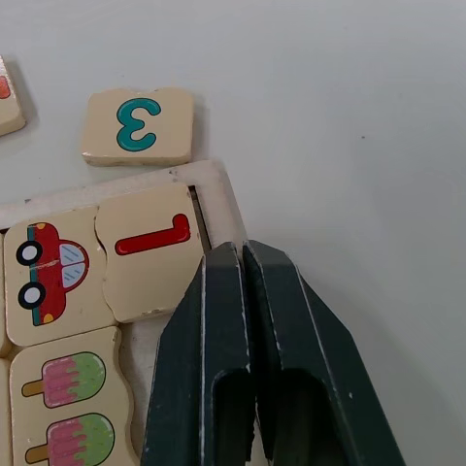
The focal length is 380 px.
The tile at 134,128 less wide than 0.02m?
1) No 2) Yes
1) No
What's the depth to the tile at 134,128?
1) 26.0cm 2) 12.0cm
2) 12.0cm
